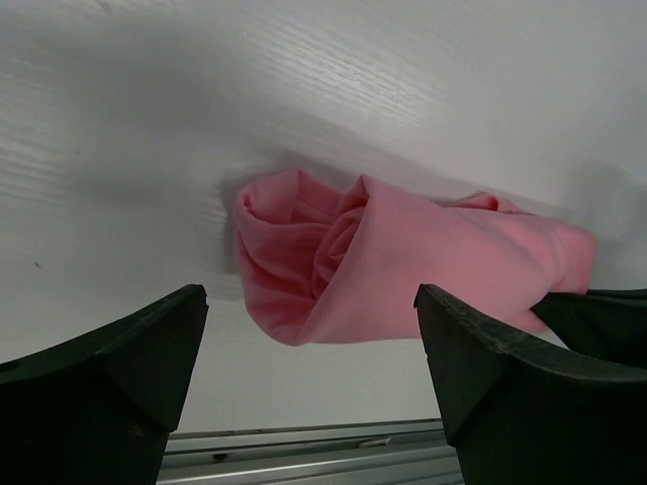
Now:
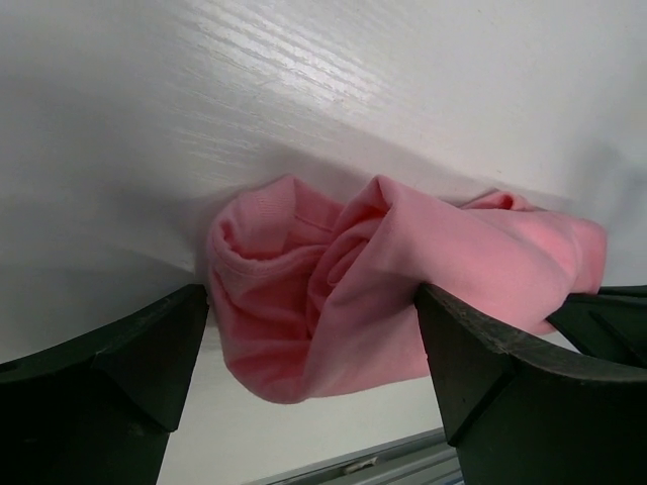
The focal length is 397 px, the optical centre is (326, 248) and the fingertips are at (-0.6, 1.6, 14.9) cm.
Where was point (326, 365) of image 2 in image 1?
[323, 319]
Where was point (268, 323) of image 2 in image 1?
[278, 279]
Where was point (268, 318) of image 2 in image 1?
[278, 275]
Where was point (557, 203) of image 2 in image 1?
[550, 211]
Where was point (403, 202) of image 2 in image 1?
[385, 198]
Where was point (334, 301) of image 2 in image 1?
[333, 271]
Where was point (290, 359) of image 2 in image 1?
[295, 310]
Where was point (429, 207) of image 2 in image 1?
[410, 204]
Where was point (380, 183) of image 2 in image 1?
[364, 181]
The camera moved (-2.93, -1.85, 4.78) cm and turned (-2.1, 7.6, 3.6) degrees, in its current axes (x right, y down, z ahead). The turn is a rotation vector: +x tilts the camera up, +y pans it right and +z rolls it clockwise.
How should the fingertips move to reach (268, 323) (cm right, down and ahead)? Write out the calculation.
Same point in image 1: (278, 279)
Lens distortion: small
With the camera's turn undone = (278, 279) rotated by (2.1, -7.6, -3.6) degrees = (225, 270)
Parallax in y = 270 - 323 = -53 px
Pixels from centre = 270 - 248 = 22 px
Depth = (focal length * move down - pixels from centre * move ahead) / parallax = (397 * (-1.85) - 22 * 4.78) / (-53) = (-734.45 - 105.16) / (-53) = -839.61 / (-53) = 15.8 cm
Right of the camera = (x - centre x) * depth / focal length = (268 - 326) * 15.8 / 397 = -2.3 cm
Down from the camera = (y - centre y) * depth / focal length = (323 - 248) * 15.8 / 397 = 3.0 cm
Offset = (right, down, depth) - fingertips = (-2.3, 3.0, 15.8) - (-0.6, 1.6, 14.9) = (-1.7, 1.4, 0.9) cm
Would closing now pinch that exact spot? maybe
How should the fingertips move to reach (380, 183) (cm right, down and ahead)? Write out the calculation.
Same point in image 1: (364, 181)
Lens distortion: small
With the camera's turn undone = (364, 181) rotated by (2.1, -7.6, -3.6) degrees = (307, 166)
Parallax in x = 307 - 380 = -73 px
Pixels from centre = 307 - 326 = -19 px
Depth = (focal length * move right - pixels from centre * move ahead) / parallax = (397 * (-2.93) - (-19) * 4.78) / (-73) = (-1163.21 - (-90.82)) / (-73) = -1072.39 / (-73) = 14.7 cm
Right of the camera = (x - centre x) * depth / focal length = (380 - 326) * 14.7 / 397 = 2.0 cm
Down from the camera = (y - centre y) * depth / focal length = (183 - 248) * 14.7 / 397 = -2.4 cm
Offset = (right, down, depth) - fingertips = (2.0, -2.4, 14.7) - (-0.6, 1.6, 14.9) = (2.6, -4.0, -0.2) cm
Would closing now pinch that exact spot? no
